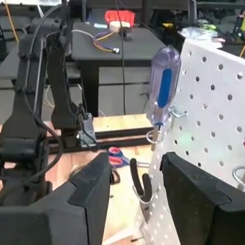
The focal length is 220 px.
forward gap from the gripper tips along the approach axis to the blue screwdriver at pixel (x=163, y=85): 127 millimeters
the blue screwdriver at pixel (x=163, y=85) L/R of the fingertips: right
in-hand camera vertical offset from the gripper axis to the blue screwdriver at pixel (x=163, y=85): up: 13 millimeters
